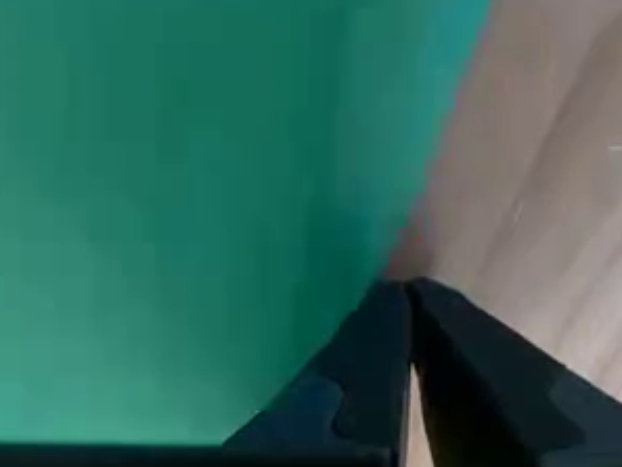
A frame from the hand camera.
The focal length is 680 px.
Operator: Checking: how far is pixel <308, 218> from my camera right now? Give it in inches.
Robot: 4.2 inches from the camera.
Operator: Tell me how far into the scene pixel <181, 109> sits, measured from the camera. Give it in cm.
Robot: About 9.7 centimeters.
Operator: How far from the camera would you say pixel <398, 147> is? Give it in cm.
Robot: It's about 10.0 centimeters away.
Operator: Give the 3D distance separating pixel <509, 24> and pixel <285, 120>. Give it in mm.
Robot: Looks like 34 millimeters.
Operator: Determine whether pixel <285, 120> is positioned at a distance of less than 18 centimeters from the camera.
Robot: Yes.
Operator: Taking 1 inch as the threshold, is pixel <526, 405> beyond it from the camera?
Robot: Yes.
